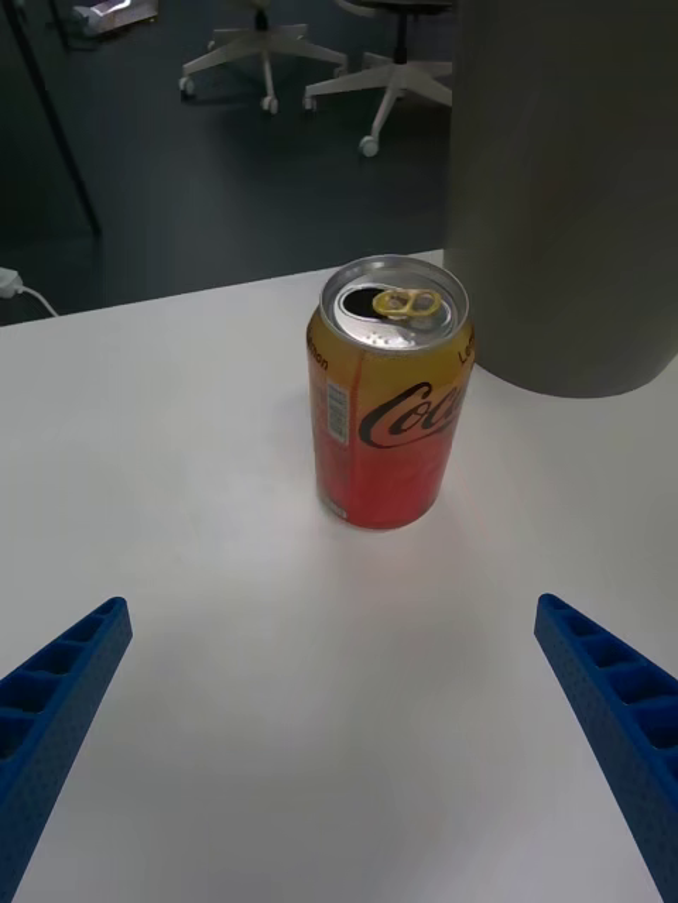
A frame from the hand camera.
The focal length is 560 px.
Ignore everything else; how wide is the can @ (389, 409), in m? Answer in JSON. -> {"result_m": 0.061}
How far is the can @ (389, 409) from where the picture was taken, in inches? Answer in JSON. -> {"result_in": 7.9}
